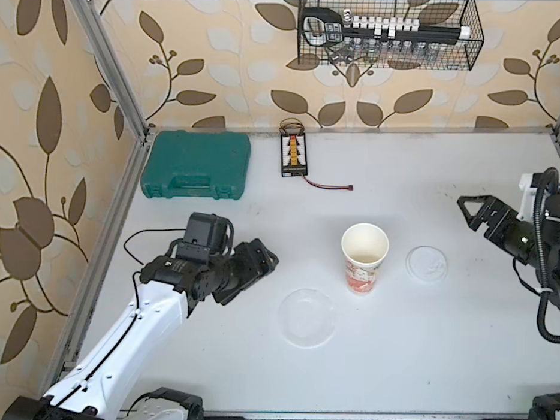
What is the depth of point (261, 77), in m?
1.141
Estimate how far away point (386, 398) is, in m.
0.808
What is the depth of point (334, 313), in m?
0.909
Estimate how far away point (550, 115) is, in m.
1.247
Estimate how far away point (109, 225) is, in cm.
110.4
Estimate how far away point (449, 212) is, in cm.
108.3
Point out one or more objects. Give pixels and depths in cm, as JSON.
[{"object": "white black connector strip", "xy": [367, 24], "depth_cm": 83.0}, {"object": "black handled scissors", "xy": [327, 15], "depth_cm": 82.0}]
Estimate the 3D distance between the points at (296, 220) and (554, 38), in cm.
76.9
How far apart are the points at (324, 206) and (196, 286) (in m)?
0.527
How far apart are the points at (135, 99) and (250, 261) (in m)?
0.691
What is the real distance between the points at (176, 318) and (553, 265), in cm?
51.8
